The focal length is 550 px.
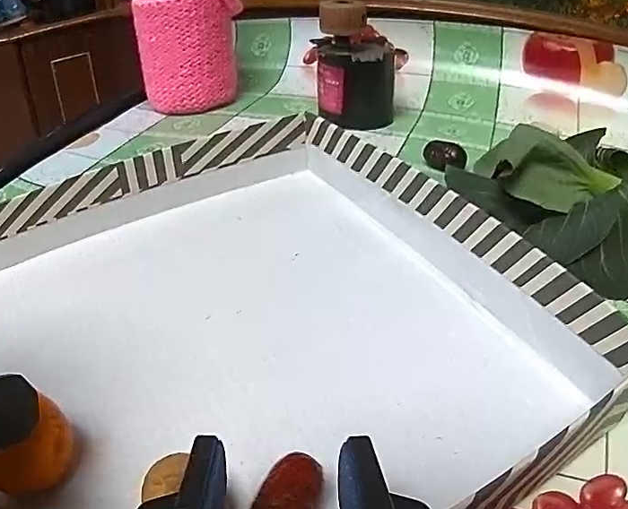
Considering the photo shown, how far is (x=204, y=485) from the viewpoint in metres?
0.096

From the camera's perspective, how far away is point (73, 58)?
1.236 metres

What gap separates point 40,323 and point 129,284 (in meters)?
0.044

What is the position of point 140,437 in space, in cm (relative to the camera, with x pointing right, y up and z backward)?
(-5.8, -6.1, -17.1)

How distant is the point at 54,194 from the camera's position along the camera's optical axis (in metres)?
0.250

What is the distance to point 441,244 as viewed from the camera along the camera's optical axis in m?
0.238

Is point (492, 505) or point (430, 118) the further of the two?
point (430, 118)

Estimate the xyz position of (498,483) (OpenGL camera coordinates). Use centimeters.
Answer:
(4.4, -5.3, -11.7)

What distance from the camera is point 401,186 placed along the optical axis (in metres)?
0.256

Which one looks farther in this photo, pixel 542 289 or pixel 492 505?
pixel 542 289

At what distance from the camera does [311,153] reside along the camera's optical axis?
31.4 centimetres

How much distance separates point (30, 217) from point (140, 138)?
0.168 meters

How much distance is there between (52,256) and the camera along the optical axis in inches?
10.25

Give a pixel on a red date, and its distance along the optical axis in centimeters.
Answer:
(287, 501), 14.0 centimeters

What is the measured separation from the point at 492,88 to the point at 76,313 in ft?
1.213

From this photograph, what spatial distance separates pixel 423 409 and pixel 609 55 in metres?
0.370

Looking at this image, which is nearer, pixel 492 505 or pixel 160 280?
pixel 492 505

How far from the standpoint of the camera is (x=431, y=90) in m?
0.449
